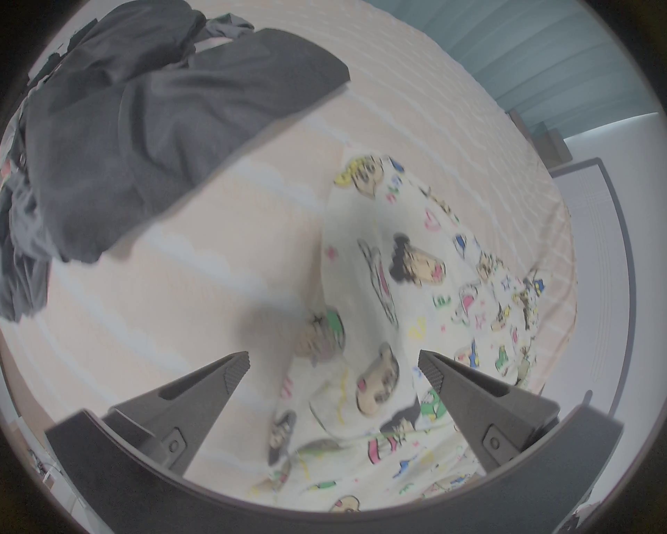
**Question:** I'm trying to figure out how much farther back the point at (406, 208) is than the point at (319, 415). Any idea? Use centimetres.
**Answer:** 4.1

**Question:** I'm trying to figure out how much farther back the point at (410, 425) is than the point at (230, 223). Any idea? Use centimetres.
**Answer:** 2.5

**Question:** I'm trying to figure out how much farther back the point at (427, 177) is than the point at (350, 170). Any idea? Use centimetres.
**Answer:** 3.4

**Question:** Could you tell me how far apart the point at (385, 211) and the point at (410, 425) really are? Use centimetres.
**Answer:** 21.3

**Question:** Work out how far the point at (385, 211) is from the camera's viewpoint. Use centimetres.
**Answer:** 14.6

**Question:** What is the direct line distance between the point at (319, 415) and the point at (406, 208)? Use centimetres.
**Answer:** 18.5

